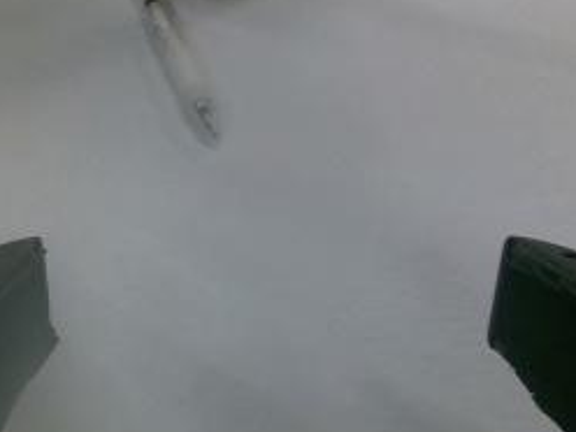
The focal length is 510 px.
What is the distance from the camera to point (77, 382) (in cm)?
12.3

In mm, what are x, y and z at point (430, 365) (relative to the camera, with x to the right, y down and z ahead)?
(36, 38, 133)

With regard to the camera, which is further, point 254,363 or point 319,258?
point 319,258

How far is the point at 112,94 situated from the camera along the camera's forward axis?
0.651ft

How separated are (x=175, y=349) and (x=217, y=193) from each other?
5.6cm

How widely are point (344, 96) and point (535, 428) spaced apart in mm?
130

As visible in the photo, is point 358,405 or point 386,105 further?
point 386,105

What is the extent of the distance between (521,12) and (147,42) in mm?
173

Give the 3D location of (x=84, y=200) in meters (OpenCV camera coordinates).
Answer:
(-0.068, -0.005, 0.162)

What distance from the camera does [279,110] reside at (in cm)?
19.6

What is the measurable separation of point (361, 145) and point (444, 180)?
0.03 m

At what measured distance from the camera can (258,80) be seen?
208 mm

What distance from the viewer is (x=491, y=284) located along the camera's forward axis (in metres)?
0.15

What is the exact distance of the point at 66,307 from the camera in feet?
0.45

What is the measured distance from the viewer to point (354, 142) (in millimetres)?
187

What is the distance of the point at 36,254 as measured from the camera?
0.09 metres

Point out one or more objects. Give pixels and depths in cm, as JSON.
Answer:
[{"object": "pen", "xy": [173, 52], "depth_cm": 20.4}]

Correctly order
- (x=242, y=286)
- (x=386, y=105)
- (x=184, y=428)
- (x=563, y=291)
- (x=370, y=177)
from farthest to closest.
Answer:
(x=386, y=105)
(x=370, y=177)
(x=242, y=286)
(x=184, y=428)
(x=563, y=291)
